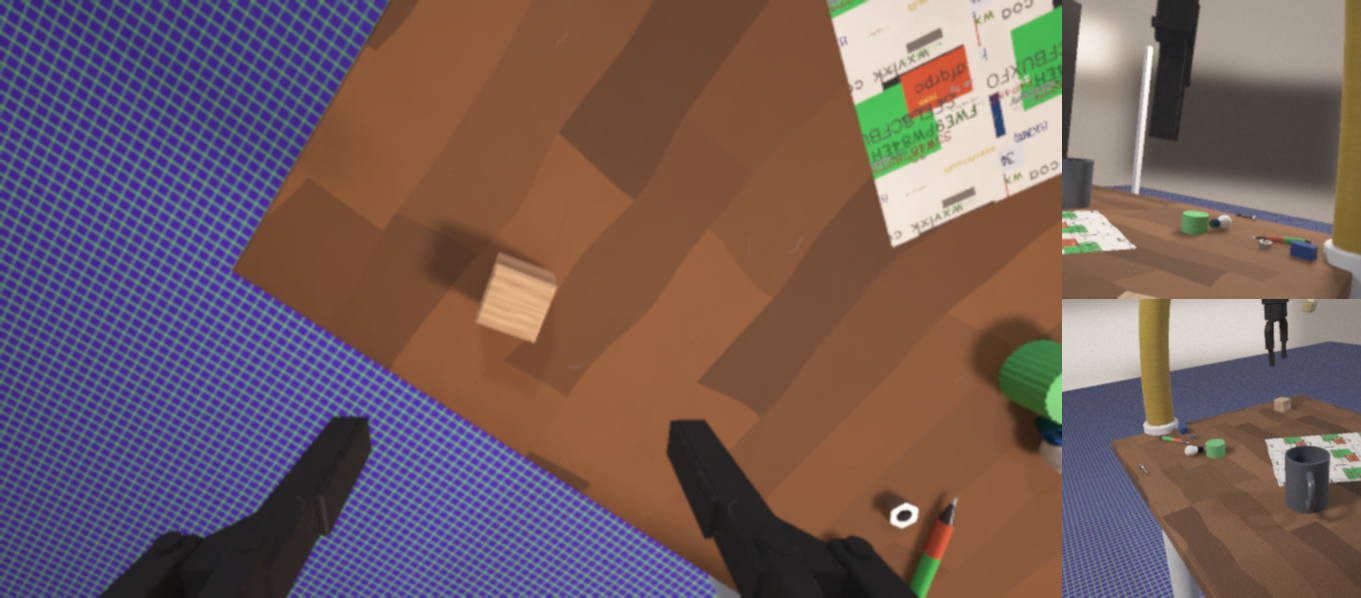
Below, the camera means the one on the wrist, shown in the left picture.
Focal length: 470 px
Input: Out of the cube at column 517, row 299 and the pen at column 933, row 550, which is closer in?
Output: cube
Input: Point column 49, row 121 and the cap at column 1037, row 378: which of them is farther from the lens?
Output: point column 49, row 121
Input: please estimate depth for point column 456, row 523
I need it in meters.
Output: 1.240
